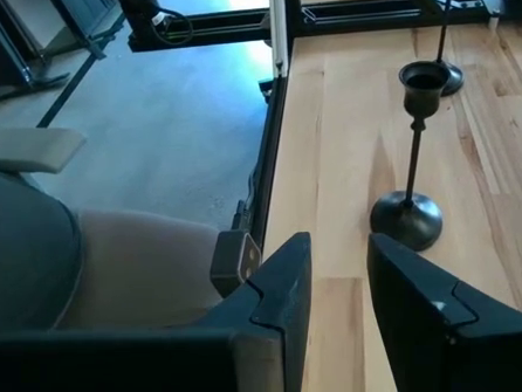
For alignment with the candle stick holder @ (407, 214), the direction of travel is right.
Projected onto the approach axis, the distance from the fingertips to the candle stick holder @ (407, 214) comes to 22.3 centimetres.
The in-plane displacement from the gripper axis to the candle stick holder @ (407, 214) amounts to 8.1 centimetres right and 9.7 centimetres down.
